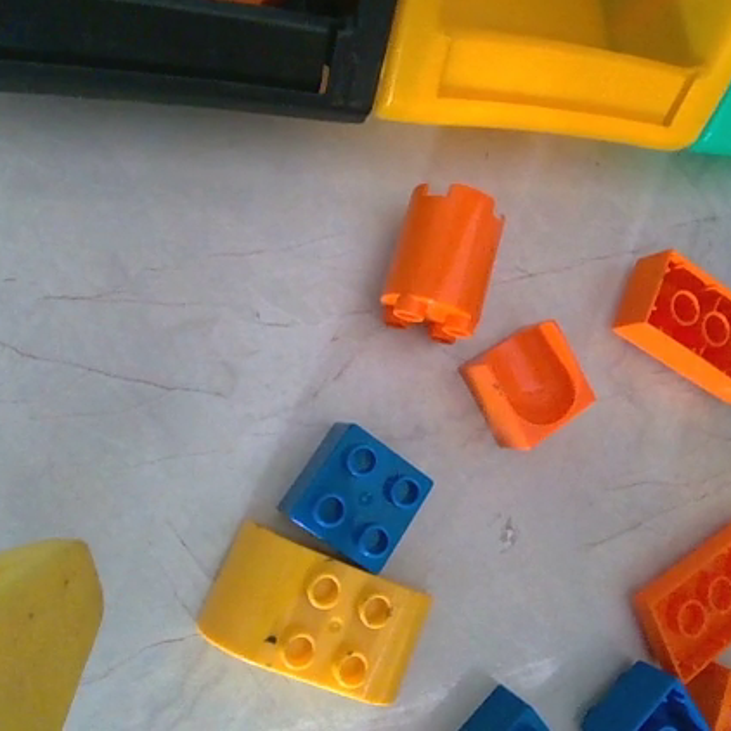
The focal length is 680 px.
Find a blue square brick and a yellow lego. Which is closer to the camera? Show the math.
Blue square brick: at (504, 705), depth ≈ 21.1 cm
Yellow lego: at (293, 610), depth ≈ 18.1 cm
Depths: 18.1 < 21.1
Closer to the camera: yellow lego
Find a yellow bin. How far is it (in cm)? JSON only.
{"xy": [601, 19], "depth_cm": 27.1}
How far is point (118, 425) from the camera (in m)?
0.189
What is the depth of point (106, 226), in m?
0.195
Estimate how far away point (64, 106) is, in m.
0.195
